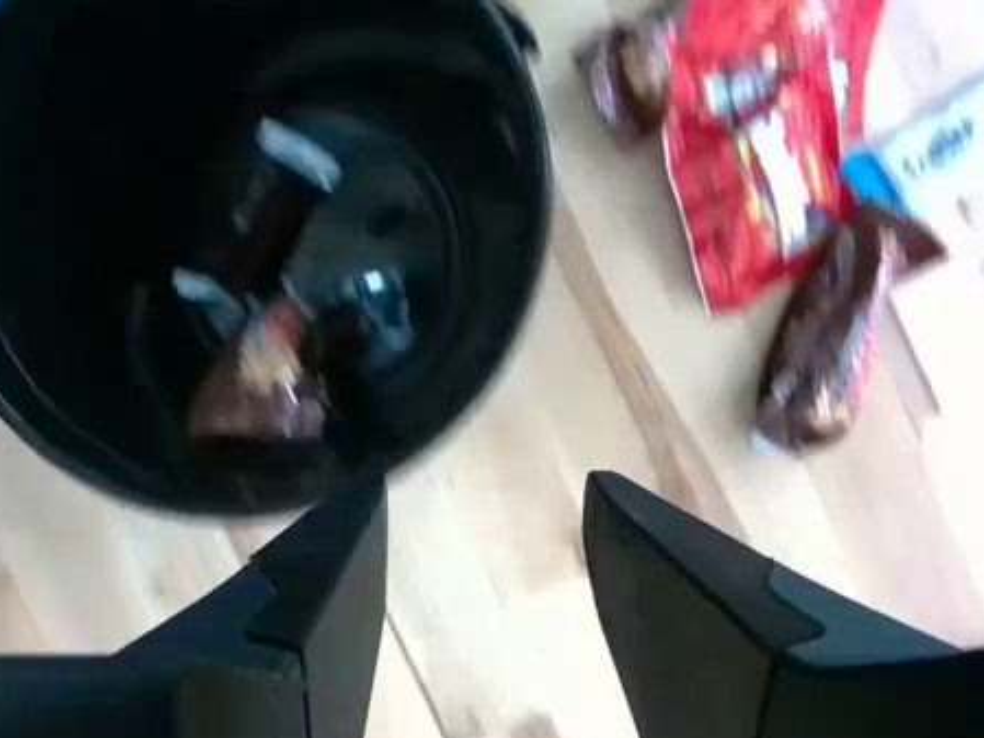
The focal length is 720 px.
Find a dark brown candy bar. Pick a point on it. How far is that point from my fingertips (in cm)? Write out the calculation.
Where the fingertips would meet: at (506, 511), depth ≈ 10.9 cm
Dark brown candy bar: at (882, 244), depth ≈ 24.9 cm
Ahead = object depth - fingertip depth = 24.9 - 10.9 = 14.0 cm
Right of the fingertips ≈ 14.6 cm
Down from the fingertips ≈ -7.0 cm
Straight-line distance = sqrt(ahead^2 + right^2 + down^2) = sqrt(14.0^2 + 14.6^2 + (-7.0)^2) = 21.4 cm
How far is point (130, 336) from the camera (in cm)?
23.4
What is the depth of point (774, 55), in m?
0.254
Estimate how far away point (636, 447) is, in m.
0.280
